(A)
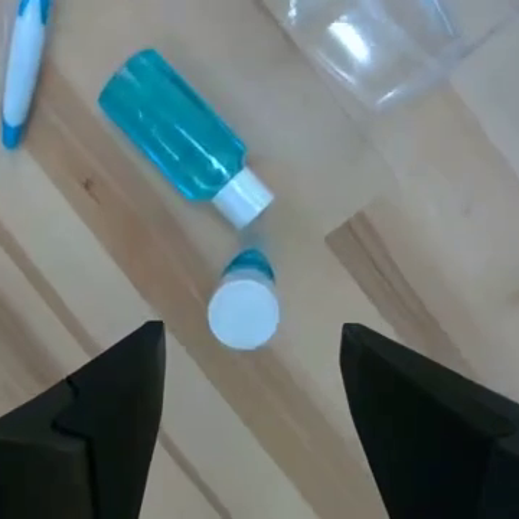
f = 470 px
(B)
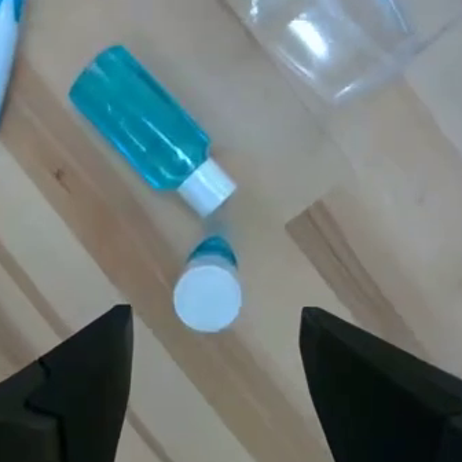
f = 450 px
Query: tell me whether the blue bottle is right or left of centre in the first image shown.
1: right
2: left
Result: 2
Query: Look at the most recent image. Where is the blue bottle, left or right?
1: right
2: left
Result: 2
